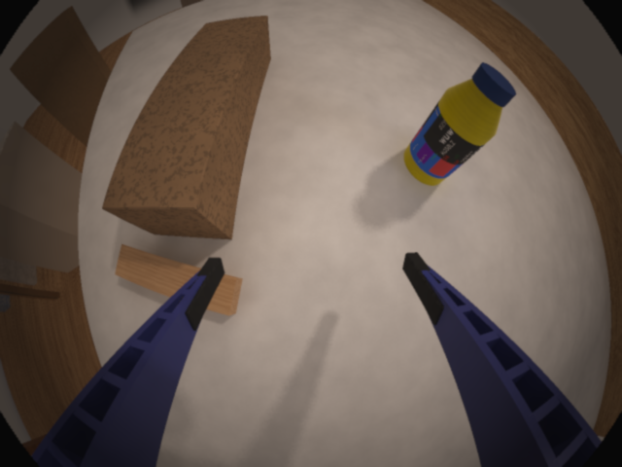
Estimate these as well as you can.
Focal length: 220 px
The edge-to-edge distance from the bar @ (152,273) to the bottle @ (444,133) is 17 centimetres.
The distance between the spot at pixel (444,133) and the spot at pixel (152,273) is 24 centimetres.
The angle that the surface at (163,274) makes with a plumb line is 90 degrees.
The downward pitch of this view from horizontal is 75 degrees.
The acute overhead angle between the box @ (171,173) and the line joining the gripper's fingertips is 87 degrees.
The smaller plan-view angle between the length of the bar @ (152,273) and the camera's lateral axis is 10 degrees.
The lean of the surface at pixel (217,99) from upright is 90 degrees.
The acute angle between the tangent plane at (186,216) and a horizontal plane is 90 degrees.
